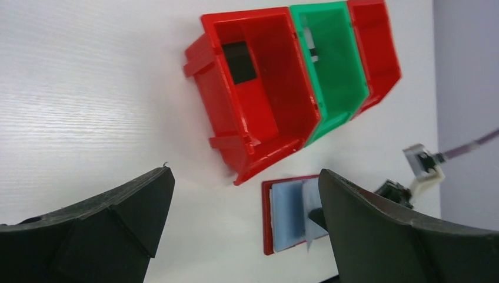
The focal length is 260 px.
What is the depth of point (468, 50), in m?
0.712
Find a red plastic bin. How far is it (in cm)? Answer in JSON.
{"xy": [245, 66], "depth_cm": 34.4}
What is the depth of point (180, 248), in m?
0.287
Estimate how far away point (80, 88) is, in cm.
23.8
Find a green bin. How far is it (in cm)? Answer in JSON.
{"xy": [323, 23], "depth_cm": 38.5}
